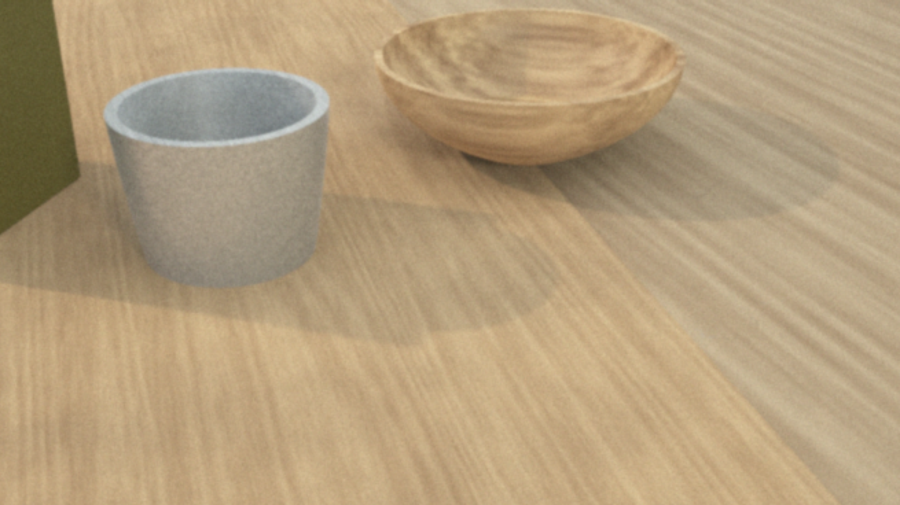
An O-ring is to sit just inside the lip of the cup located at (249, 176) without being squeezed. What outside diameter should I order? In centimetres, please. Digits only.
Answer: 4.7
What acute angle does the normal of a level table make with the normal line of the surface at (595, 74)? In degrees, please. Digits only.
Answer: 43
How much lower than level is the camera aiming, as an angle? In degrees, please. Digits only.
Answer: 27
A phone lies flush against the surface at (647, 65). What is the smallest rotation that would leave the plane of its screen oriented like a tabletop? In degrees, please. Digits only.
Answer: 61
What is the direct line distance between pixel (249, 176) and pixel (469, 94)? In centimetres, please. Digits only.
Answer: 12.7
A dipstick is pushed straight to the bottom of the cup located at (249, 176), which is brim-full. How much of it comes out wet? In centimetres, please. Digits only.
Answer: 3.5
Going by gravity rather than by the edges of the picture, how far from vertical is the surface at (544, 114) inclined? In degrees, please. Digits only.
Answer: 7
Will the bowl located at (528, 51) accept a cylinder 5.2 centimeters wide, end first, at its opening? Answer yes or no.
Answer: Yes
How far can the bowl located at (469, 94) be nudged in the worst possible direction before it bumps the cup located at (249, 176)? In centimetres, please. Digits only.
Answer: 3.4
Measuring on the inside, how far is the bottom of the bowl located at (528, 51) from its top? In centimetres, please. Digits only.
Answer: 2.2
